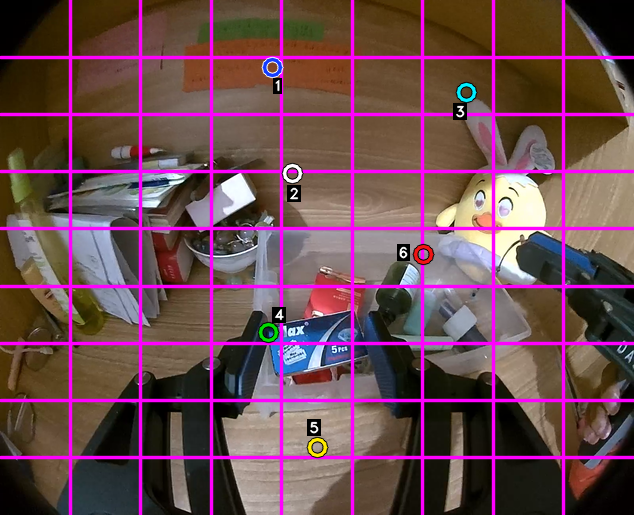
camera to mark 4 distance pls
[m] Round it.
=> 0.12 m
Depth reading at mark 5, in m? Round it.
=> 0.15 m
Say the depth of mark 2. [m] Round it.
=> 0.31 m
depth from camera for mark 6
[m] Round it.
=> 0.29 m
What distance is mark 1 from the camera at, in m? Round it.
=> 0.21 m
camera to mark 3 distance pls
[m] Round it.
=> 0.25 m
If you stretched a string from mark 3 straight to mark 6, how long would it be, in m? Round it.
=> 0.26 m
